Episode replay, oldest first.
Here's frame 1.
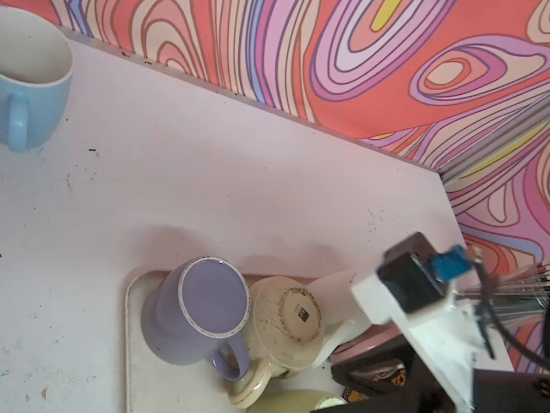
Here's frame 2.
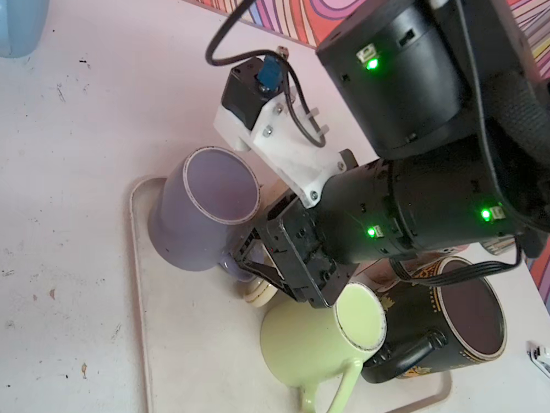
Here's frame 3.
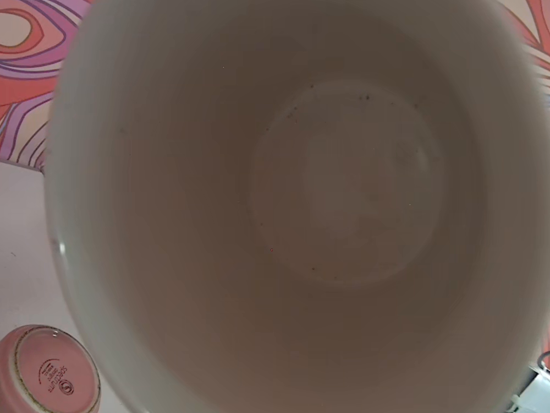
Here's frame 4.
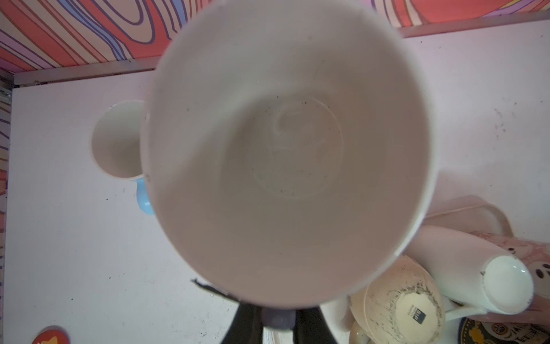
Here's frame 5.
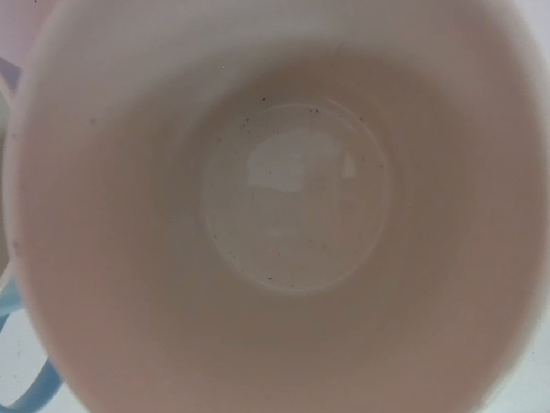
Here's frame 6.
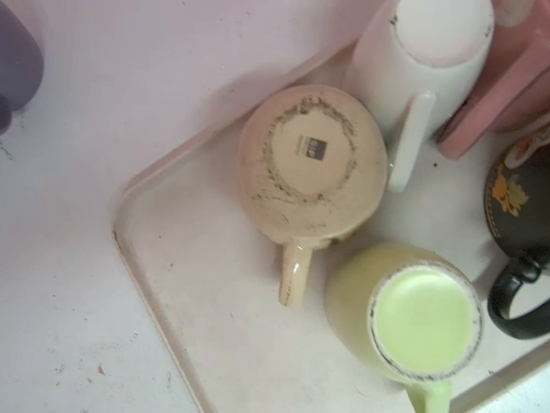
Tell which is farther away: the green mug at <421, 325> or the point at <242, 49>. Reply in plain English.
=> Of the green mug at <421, 325> and the point at <242, 49>, the camera is farther from the point at <242, 49>.
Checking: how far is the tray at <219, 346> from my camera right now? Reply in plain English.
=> The tray at <219, 346> appears at a camera distance of 288 mm.
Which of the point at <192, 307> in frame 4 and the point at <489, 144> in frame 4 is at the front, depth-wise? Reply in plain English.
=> Of the point at <192, 307> in frame 4 and the point at <489, 144> in frame 4, nearest the camera position is the point at <192, 307> in frame 4.
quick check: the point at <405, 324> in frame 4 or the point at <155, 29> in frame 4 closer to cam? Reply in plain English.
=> Comparing how far the point at <405, 324> in frame 4 and the point at <155, 29> in frame 4 are from the camera, the nearer is the point at <405, 324> in frame 4.
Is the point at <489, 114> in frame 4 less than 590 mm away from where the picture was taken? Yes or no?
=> Yes.
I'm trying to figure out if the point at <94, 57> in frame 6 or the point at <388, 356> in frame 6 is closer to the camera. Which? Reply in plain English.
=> Checking the point at <94, 57> in frame 6 against the point at <388, 356> in frame 6, the one with less depth is the point at <388, 356> in frame 6.
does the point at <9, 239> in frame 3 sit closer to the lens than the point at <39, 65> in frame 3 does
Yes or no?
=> Yes.
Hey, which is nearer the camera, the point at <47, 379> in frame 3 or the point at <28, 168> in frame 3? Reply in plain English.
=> Checking the point at <47, 379> in frame 3 against the point at <28, 168> in frame 3, the one with less depth is the point at <47, 379> in frame 3.
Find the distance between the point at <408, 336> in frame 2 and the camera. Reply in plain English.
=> The camera is separated from the point at <408, 336> in frame 2 by 385 mm.
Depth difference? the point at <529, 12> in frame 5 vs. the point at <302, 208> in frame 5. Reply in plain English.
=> Along the depth axis, the point at <529, 12> in frame 5 lies beyond the point at <302, 208> in frame 5 by 46 mm.
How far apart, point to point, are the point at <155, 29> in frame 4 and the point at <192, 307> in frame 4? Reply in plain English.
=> The vector from the point at <155, 29> in frame 4 to the point at <192, 307> in frame 4 has a length of 400 mm.
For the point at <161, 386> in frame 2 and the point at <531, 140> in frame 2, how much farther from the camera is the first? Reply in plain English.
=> Seen from the camera, the point at <161, 386> in frame 2 lies further off than the point at <531, 140> in frame 2 by about 145 mm.
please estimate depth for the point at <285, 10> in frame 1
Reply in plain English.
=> The point at <285, 10> in frame 1 has a depth from the camera of 563 mm.
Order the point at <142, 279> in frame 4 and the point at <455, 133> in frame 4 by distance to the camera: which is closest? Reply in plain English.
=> Between the point at <142, 279> in frame 4 and the point at <455, 133> in frame 4, the one that comes first in depth is the point at <142, 279> in frame 4.
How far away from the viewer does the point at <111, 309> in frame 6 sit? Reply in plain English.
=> Looking through the camera, the point at <111, 309> in frame 6 is about 298 mm away.
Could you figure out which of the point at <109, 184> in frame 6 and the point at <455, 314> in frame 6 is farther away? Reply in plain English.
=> For the point at <109, 184> in frame 6 versus the point at <455, 314> in frame 6, the deeper object is the point at <109, 184> in frame 6.
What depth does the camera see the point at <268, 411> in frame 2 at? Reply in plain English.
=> The range from the camera to the point at <268, 411> in frame 2 is 333 mm.
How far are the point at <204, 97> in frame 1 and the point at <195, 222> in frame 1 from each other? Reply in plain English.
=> The vector from the point at <204, 97> in frame 1 to the point at <195, 222> in frame 1 has a length of 212 mm.
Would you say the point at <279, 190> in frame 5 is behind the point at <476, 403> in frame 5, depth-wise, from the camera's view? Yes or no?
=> Yes.
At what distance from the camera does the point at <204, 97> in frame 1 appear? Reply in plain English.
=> In camera coordinates, the point at <204, 97> in frame 1 has a depth of 582 mm.
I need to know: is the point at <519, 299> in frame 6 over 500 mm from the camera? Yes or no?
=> No.
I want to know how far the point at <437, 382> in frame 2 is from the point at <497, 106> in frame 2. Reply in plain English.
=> A straight line from the point at <437, 382> in frame 2 to the point at <497, 106> in frame 2 would be 411 mm long.
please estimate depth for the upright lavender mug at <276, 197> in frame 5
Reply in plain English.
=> The upright lavender mug at <276, 197> in frame 5 has a depth from the camera of 143 mm.
